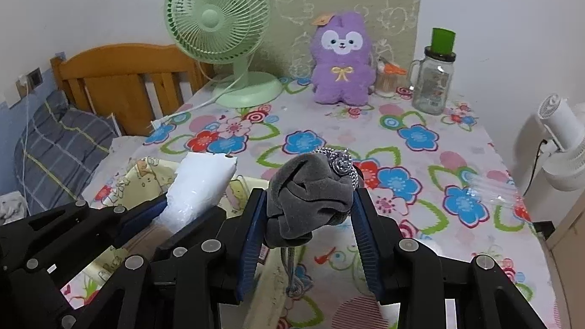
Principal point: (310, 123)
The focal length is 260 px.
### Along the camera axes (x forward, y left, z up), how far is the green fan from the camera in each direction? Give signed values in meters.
(0.404, 0.160, 0.217)

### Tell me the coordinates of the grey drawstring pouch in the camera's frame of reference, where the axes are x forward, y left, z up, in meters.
(0.103, 0.001, -0.027)

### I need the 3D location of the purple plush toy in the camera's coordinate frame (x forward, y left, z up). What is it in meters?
(0.540, -0.072, 0.114)

